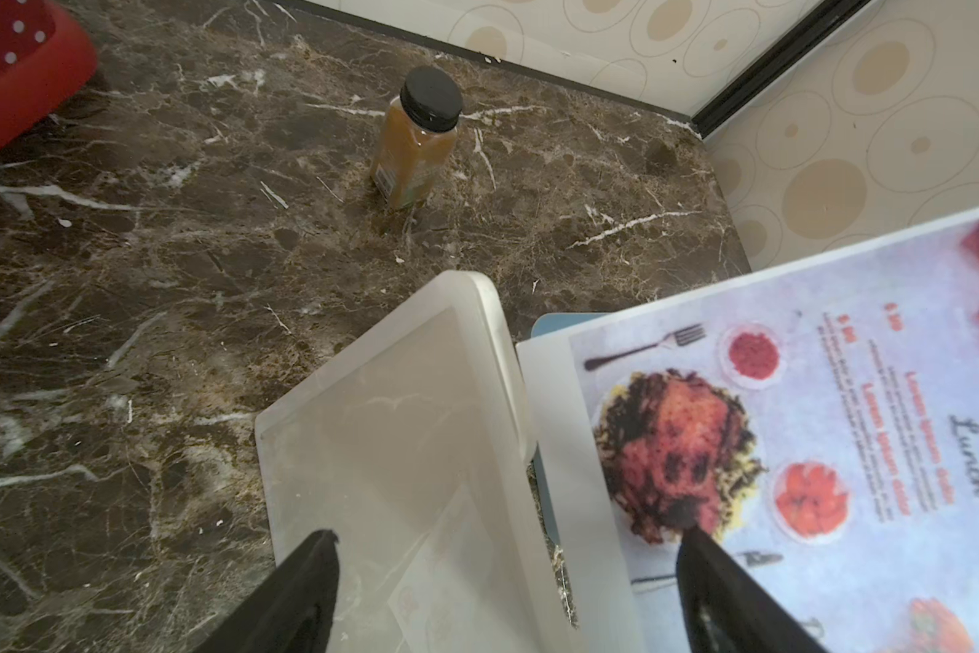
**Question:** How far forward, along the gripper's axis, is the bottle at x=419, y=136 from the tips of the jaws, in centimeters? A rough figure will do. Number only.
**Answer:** 26

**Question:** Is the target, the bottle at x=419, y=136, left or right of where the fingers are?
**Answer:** left

